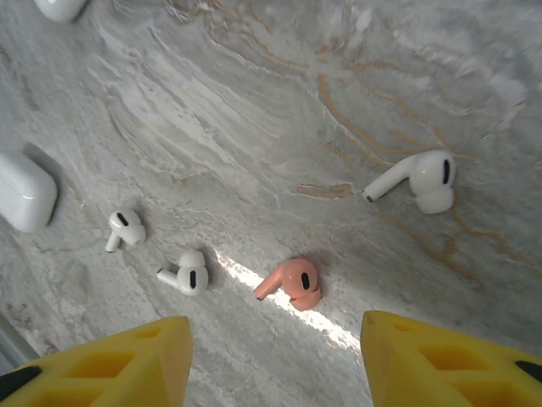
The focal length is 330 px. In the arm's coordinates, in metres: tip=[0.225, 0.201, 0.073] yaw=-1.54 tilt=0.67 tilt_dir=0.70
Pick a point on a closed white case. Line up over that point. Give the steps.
Closed white case: at (24, 192)
Spot straight below the gripper: (331, 292)
Offset right in the picture ≈ -0.196 m
Offset up in the picture ≈ 0.050 m
Picture right, in the arm's axes = (cos(yaw), sin(yaw)) = (cos(-1.54), sin(-1.54)) = (0.031, -1.000)
Picture up, in the arm's axes = (-sin(yaw), cos(yaw)) = (1.000, 0.031)
Move = offset right × picture right + offset up × picture up = -0.196 × (0.031, -1.000) + 0.050 × (1.000, 0.031) = (0.044, 0.198) m
New position = tip + move = (0.225, 0.201) + (0.044, 0.198) = (0.269, 0.399) m
Distance to move = √(0.044² + 0.198²) = 0.203 m
Lined up already (within 0.02 m)? 0.203 ≥ 0.02, so no
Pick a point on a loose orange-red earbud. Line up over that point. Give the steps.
Loose orange-red earbud: at (292, 282)
Spot straight below the gripper: (331, 292)
Offset right in the picture ≈ -0.012 m
Offset up in the picture ≈ 0.005 m
Picture right, in the arm's axes = (cos(yaw), sin(yaw)) = (cos(-1.54), sin(-1.54)) = (0.031, -1.000)
Picture up, in the arm's axes = (-sin(yaw), cos(yaw)) = (1.000, 0.031)
Move = offset right × picture right + offset up × picture up = -0.012 × (0.031, -1.000) + 0.005 × (1.000, 0.031) = (0.005, 0.012) m
New position = tip + move = (0.225, 0.201) + (0.005, 0.012) = (0.230, 0.213) m
Distance to move = √(0.005² + 0.012²) = 0.013 m
Lined up already (within 0.02 m)? 0.013 < 0.02, so yes
